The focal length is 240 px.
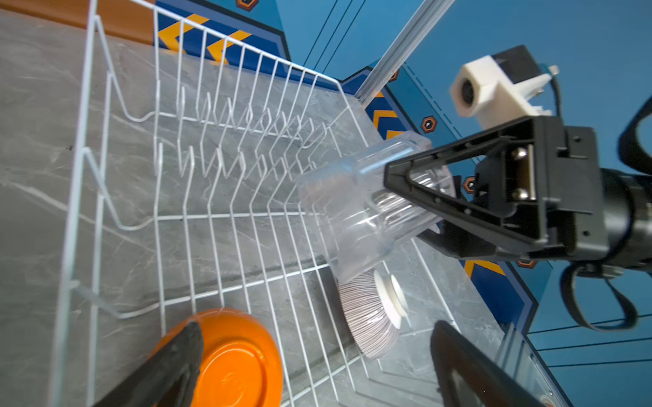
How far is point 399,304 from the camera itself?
28.4cm

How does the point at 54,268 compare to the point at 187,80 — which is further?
the point at 187,80

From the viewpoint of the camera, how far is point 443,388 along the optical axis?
0.298 ft

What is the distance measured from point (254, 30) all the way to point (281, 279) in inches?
18.09

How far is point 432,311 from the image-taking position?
1.491 ft

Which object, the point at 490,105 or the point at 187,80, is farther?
the point at 187,80

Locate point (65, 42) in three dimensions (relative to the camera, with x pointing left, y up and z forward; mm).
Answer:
(342, 198, 295)

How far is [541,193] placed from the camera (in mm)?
121

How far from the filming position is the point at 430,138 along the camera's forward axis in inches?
27.05

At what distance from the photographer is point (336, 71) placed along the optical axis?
674 millimetres

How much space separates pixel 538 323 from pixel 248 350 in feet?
2.33

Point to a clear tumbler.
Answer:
[354,209]

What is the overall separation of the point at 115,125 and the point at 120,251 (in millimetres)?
155

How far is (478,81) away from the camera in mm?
178

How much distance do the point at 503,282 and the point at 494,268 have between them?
0.118 feet

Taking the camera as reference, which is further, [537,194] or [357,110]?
[357,110]

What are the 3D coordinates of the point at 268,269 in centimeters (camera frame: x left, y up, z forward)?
(7.6, -8.0, 30.6)

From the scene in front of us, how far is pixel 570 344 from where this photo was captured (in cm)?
54.6
